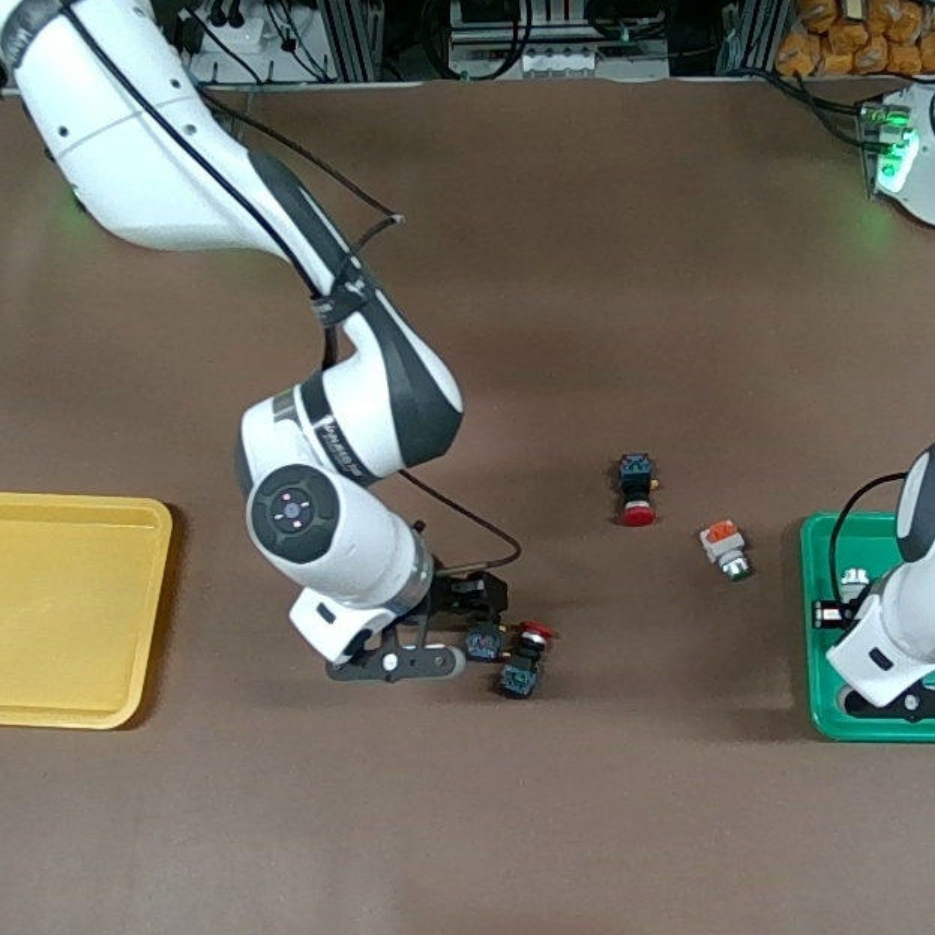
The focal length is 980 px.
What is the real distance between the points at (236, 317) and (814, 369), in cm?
72.5
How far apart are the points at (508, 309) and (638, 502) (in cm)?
31.1
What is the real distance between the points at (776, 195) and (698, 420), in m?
0.351
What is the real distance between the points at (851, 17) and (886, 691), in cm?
184.5
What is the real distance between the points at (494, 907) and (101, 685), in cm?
49.4
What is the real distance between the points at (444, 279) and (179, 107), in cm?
60.3
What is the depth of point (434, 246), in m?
1.266
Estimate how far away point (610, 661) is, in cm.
107.8
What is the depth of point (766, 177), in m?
1.302
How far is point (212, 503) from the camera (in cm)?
115.0
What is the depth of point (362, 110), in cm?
134.9
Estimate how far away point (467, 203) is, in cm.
128.3
